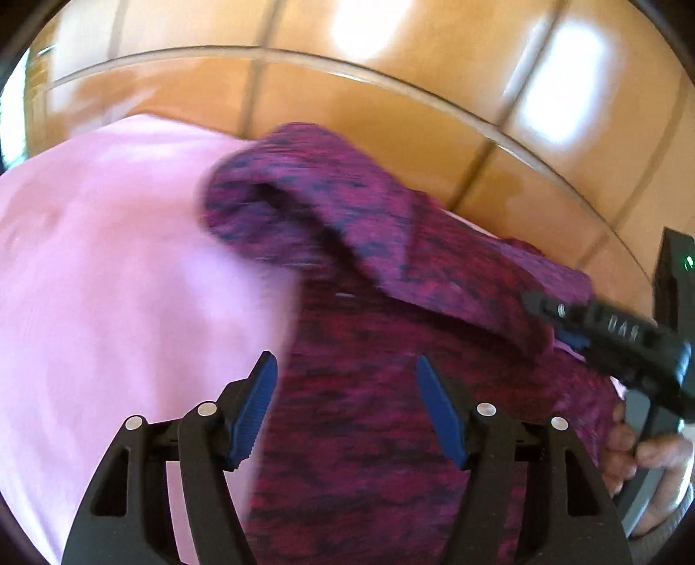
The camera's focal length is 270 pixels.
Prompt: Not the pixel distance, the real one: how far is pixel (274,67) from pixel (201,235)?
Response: 31.9 cm

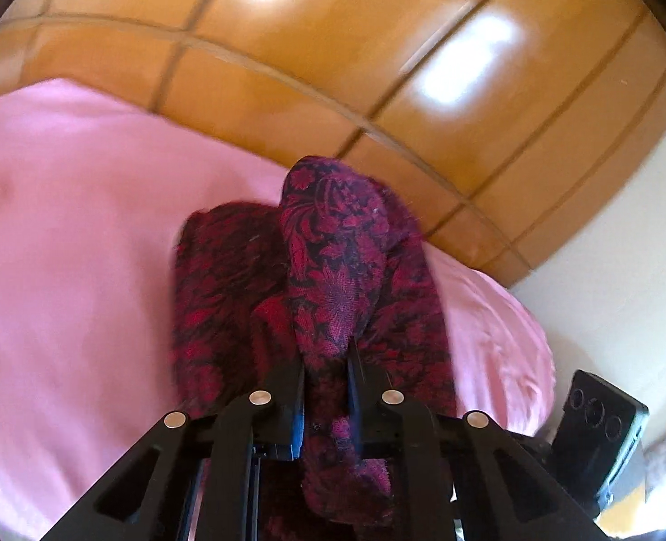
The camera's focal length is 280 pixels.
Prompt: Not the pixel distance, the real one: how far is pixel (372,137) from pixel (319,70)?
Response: 16.8 cm

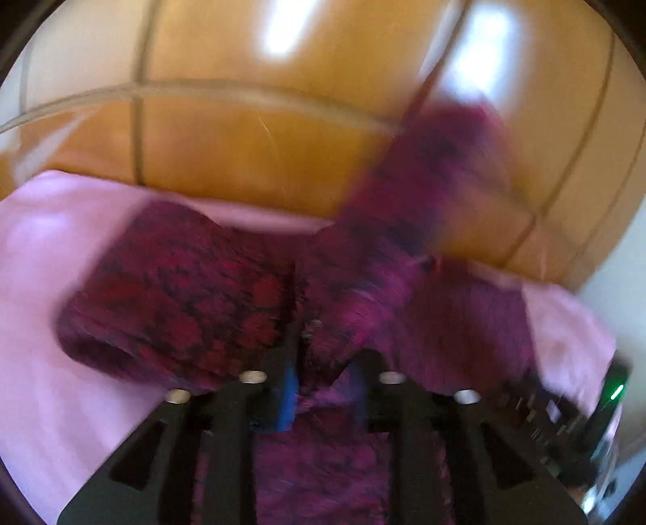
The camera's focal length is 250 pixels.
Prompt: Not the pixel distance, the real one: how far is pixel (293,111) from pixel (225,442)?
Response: 33.6 cm

